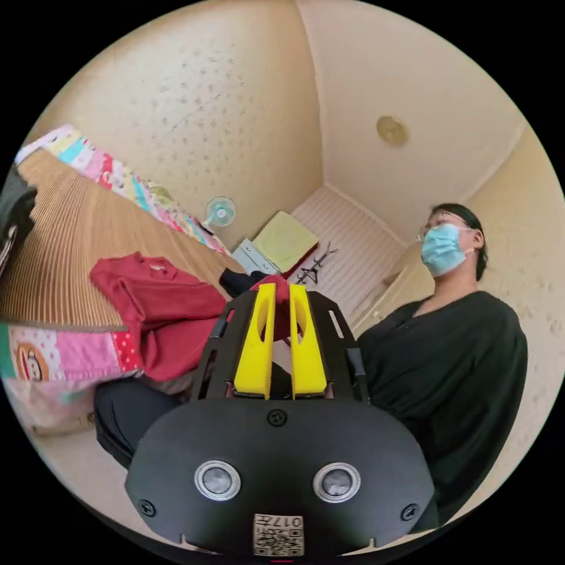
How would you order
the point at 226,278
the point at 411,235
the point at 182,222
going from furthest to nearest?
the point at 411,235 → the point at 182,222 → the point at 226,278

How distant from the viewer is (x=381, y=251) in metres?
2.887

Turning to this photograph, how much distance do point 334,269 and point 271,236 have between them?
1294 mm

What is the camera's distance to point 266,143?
162.9 centimetres

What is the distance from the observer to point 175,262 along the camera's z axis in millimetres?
669

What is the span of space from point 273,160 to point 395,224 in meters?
2.512

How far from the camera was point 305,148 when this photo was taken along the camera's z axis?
2076mm

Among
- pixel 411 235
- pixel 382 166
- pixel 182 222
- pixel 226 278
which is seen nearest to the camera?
pixel 226 278

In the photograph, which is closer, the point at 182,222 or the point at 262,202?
the point at 182,222

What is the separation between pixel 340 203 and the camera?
122.16 inches

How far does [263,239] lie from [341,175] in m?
1.973

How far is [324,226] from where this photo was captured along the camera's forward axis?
3063mm

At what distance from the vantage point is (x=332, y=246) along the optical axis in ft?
9.812

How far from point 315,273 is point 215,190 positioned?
6.789ft

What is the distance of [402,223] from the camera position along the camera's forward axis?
2531 millimetres

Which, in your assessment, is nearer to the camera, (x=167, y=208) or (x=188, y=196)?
(x=167, y=208)

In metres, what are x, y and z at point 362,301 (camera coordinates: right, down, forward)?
(1.428, 0.224, 2.865)

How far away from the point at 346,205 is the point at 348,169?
0.792 metres

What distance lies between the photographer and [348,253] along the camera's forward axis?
116.01 inches

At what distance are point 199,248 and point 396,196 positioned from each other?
2971 millimetres

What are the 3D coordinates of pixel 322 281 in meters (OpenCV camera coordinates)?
(0.677, -0.130, 2.947)

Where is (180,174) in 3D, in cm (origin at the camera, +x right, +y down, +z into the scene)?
(-105.2, -115.2, 124.3)

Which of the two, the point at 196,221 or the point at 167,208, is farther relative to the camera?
the point at 196,221
